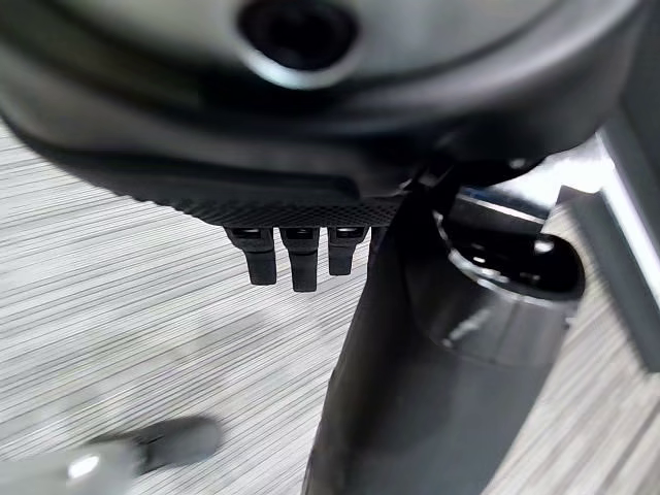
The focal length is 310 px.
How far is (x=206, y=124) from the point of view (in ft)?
0.180

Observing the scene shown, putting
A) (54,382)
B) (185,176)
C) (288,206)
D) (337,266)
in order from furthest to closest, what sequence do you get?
1. (54,382)
2. (337,266)
3. (288,206)
4. (185,176)

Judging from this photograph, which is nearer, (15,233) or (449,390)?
(449,390)

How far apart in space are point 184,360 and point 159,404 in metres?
0.070

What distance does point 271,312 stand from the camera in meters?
0.550

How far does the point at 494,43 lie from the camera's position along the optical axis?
4.5 centimetres

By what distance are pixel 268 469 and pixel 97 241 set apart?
45.3 cm

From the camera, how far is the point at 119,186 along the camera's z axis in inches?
2.69

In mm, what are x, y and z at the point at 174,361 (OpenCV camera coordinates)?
(-268, 160, 491)

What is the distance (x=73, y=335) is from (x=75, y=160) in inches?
21.37

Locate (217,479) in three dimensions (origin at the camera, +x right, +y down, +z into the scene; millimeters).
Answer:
(-198, 338, 481)

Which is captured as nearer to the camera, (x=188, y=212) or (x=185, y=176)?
(x=185, y=176)

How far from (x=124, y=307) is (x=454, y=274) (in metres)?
0.559

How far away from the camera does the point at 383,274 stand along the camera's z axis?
0.078m

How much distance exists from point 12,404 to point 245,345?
315mm

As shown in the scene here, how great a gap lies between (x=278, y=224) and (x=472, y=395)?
0.074 metres

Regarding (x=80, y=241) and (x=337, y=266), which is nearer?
(x=337, y=266)

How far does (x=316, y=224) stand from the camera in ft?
0.330

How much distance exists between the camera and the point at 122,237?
0.497 metres

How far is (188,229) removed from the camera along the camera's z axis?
52.8cm

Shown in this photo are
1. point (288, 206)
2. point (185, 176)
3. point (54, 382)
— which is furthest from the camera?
point (54, 382)

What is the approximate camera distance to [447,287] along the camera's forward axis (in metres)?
0.066

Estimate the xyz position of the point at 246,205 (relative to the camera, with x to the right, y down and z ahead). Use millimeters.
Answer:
(-27, -15, 85)
